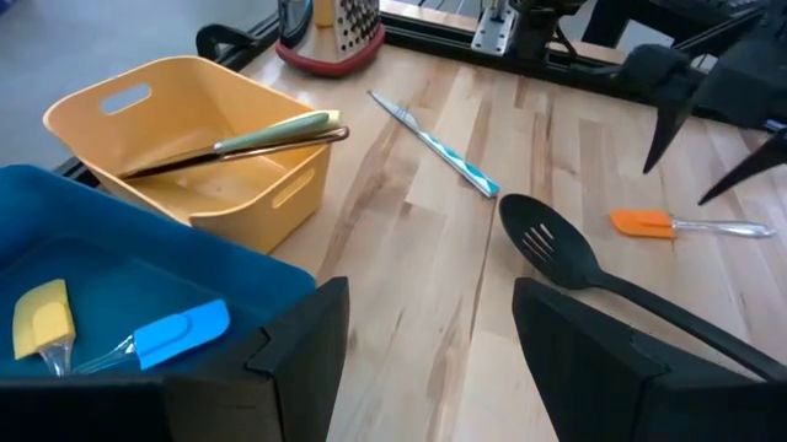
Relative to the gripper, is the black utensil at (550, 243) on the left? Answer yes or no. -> no
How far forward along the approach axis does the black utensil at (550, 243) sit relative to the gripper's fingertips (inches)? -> 9.1 in
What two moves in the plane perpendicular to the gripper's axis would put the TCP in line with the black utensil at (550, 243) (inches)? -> 4.9 in right, then 3.2 in down
